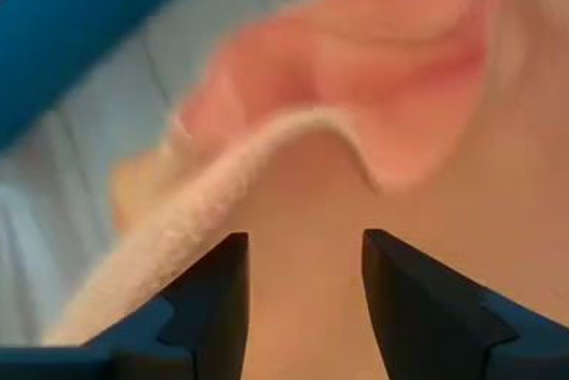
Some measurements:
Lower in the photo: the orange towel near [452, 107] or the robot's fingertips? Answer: the robot's fingertips
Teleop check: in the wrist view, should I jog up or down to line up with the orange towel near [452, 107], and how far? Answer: up 2.6 centimeters
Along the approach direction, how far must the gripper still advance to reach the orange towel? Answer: 3.7 centimeters
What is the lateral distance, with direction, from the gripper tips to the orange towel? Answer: right 4.5 centimeters
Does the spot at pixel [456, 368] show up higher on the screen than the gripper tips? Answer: no
